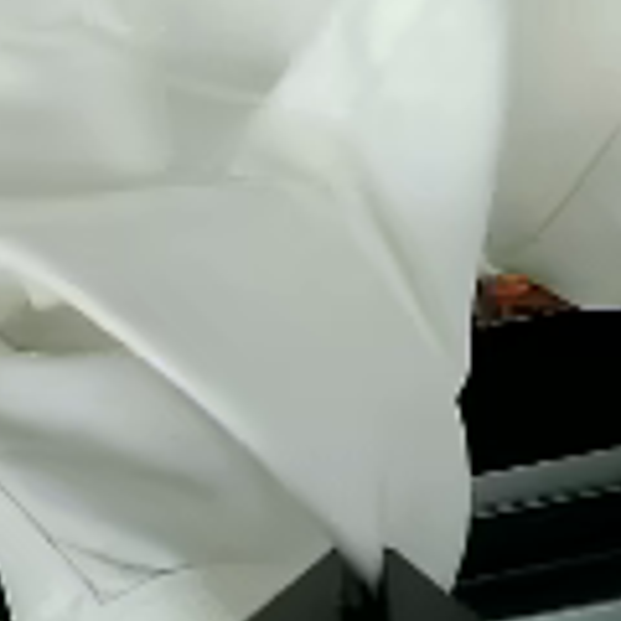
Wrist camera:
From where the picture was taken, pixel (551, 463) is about 0.314 m away.
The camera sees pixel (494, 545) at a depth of 0.321 m.
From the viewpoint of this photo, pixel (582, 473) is 0.315 m away.
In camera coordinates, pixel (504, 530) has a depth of 0.320 m.
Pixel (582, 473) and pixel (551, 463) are 0.009 m apart.
